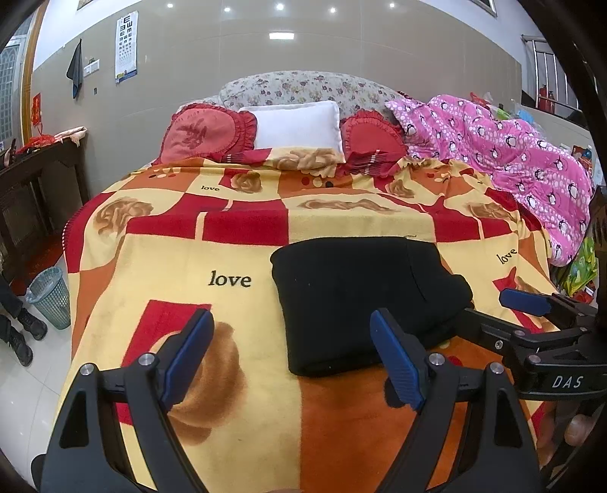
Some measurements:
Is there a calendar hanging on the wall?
Yes, there is.

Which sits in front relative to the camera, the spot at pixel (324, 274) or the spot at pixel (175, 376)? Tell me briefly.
the spot at pixel (175, 376)

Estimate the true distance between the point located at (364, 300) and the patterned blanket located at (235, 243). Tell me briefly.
~186 millimeters

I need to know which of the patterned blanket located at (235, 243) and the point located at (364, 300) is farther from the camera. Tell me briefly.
Probably the patterned blanket.

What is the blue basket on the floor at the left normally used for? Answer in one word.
Trash

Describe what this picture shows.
A folded black cloth item lies on a bed covered with a yellow, red and orange blanket, with black and blue gripper jaws in front and pillows and a pink printed quilt behind.

